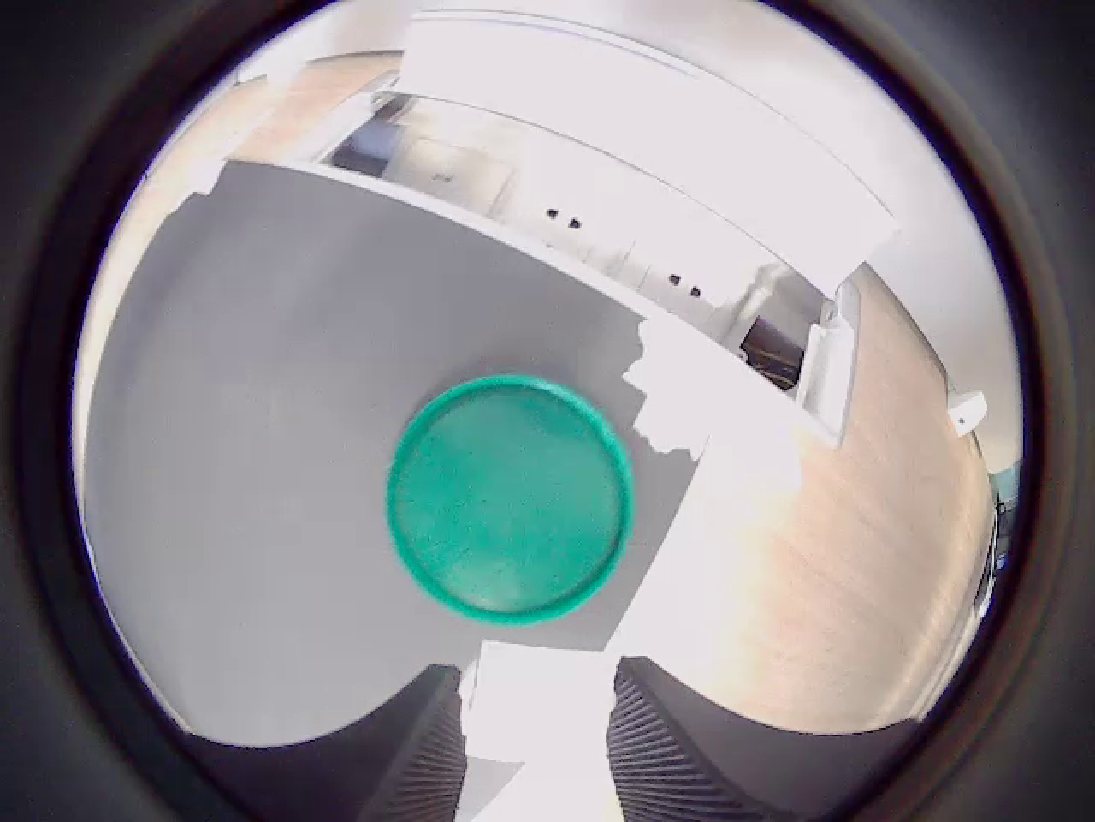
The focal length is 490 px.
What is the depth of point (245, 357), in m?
0.160
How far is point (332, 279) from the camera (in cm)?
17.2
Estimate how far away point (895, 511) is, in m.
0.198
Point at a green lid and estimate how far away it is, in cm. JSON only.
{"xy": [509, 499], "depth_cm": 16.6}
